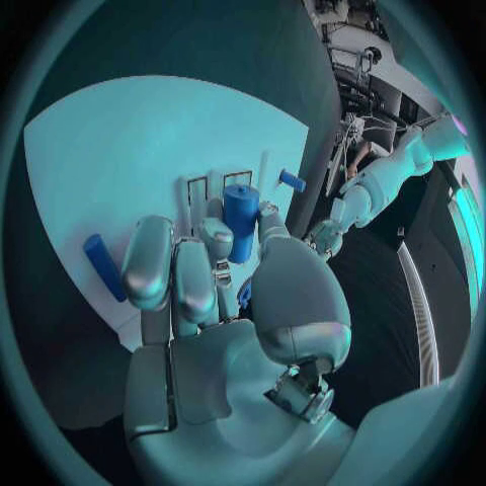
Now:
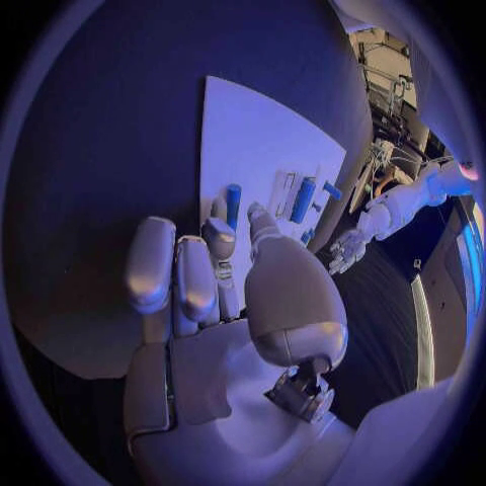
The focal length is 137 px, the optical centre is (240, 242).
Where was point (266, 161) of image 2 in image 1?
[147, 176]
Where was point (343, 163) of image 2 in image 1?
[307, 142]
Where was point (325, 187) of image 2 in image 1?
[282, 179]
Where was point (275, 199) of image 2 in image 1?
[190, 221]
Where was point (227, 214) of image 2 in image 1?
[102, 276]
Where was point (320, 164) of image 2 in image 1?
[267, 149]
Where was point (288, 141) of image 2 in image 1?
[184, 129]
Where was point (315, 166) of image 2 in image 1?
[258, 153]
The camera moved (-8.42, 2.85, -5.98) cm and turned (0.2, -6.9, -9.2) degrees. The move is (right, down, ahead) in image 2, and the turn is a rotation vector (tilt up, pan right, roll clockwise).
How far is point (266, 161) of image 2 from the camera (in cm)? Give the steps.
In image 1: (147, 176)
Lens distortion: too large to triangulate
Estimated depth ≈ 15.2 cm
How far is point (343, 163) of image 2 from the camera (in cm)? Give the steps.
In image 1: (307, 142)
Lens distortion: too large to triangulate
Estimated depth ≈ 31.4 cm
